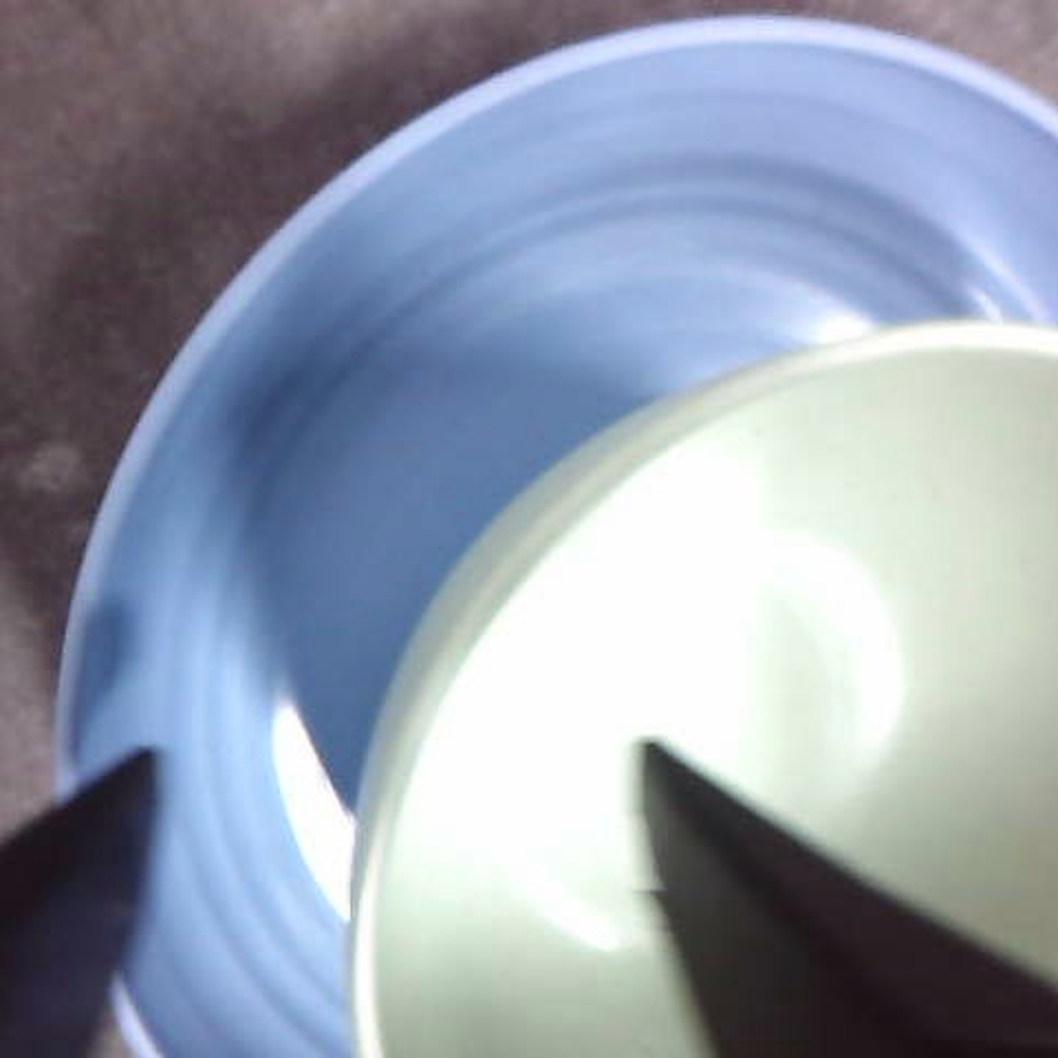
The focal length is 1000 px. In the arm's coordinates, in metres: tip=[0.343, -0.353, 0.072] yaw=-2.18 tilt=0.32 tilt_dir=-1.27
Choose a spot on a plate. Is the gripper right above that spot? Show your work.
Plate: pixel (344, 488)
Going straight down, the gripper lands at: (361, 689)
Offset right in the picture ~ -0.002 m
Offset up in the picture ~ 0.033 m
Picture right, in the arm's axes = (cos(yaw), sin(yaw)) = (cos(-2.18), sin(-2.18)) = (-0.572, -0.820)
Picture up, in the arm's axes = (-sin(yaw), cos(yaw)) = (0.820, -0.572)
Move = offset right * picture right + offset up * picture up = -0.002 * (-0.572, -0.820) + 0.033 * (0.820, -0.572) = (0.028, -0.017) m
Goal = tip + move = (0.343, -0.353) + (0.028, -0.017) = (0.371, -0.370) m
Length of the move = sqrt(0.028**2 + (-0.017)**2) = 0.033 m
Lined up (within 0.02 m)? 0.033 >= 0.02, so no
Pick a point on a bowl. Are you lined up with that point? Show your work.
Bowl: pixel (783, 730)
Going straight down, the gripper lands at: (361, 689)
Offset right in the picture ~ 0.075 m
Offset up in the picture ~ -0.011 m
Picture right, in the arm's axes = (cos(yaw), sin(yaw)) = (cos(-2.18), sin(-2.18)) = (-0.572, -0.820)
Picture up, in the arm's axes = (-sin(yaw), cos(yaw)) = (0.820, -0.572)
Move = offset right * picture right + offset up * picture up = 0.075 * (-0.572, -0.820) + (-0.011) * (0.820, -0.572) = (-0.052, -0.055) m
Goal = tip + move = (0.343, -0.353) + (-0.052, -0.055) = (0.291, -0.408) m
Length of the move = sqrt((-0.052)**2 + (-0.055)**2) = 0.076 m
Lined up (within 0.02 m)? 0.076 >= 0.02, so no
